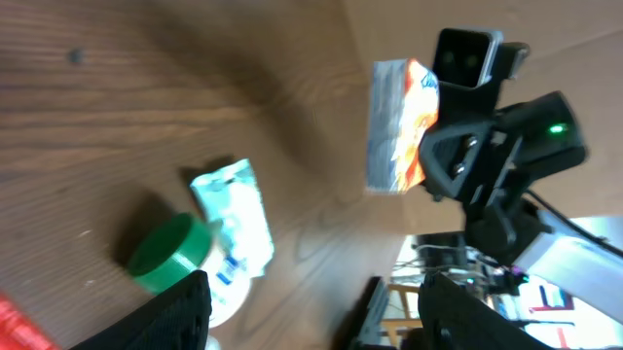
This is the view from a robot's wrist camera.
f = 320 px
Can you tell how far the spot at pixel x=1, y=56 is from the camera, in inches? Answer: 8.6 inches
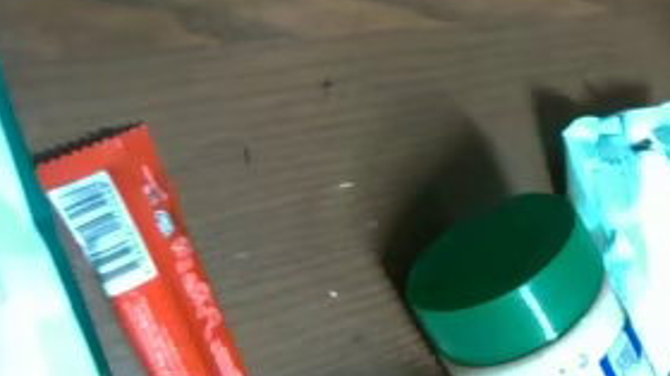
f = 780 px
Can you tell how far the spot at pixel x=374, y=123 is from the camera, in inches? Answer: 11.0 inches
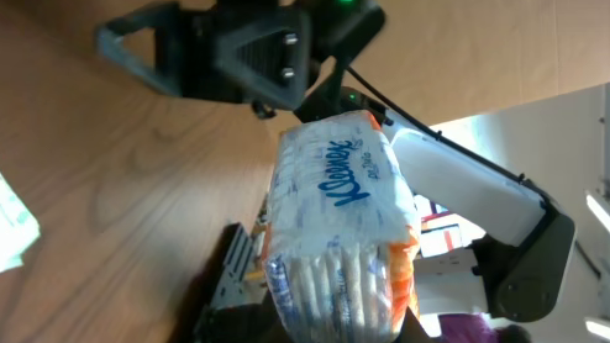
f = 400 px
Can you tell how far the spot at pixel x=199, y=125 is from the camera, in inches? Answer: 26.5 inches
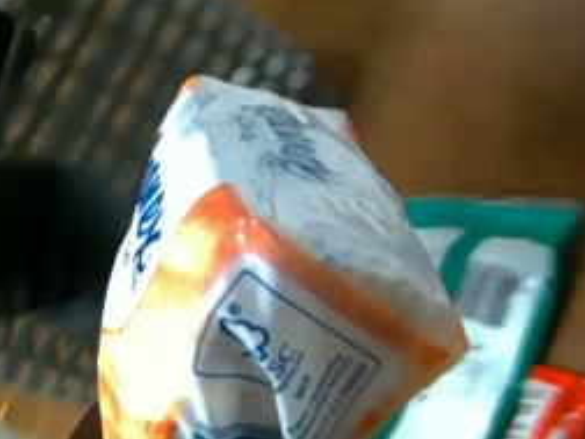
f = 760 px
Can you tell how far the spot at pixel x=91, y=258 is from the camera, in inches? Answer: 10.8 inches
